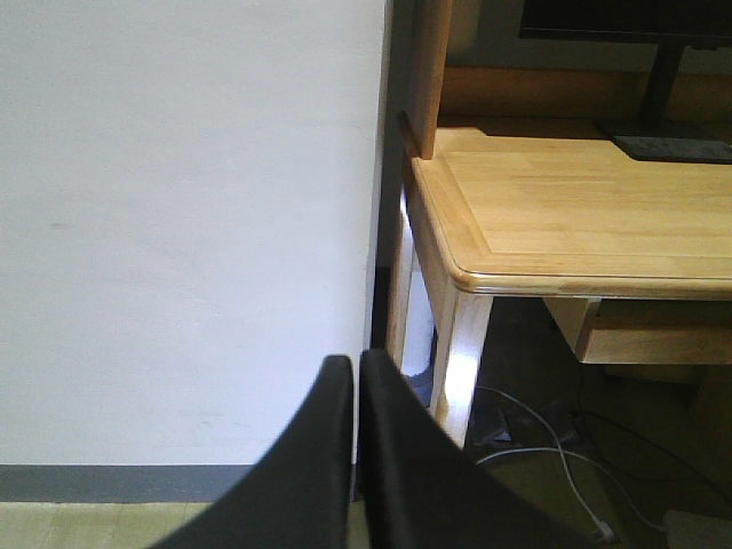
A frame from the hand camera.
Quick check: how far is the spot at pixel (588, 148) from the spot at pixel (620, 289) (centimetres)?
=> 37.4 centimetres
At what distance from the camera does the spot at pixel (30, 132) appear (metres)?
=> 0.740 metres
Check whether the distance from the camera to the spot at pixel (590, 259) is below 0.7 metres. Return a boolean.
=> True
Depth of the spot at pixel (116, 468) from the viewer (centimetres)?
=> 106.2 centimetres
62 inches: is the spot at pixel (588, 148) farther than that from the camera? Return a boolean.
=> False
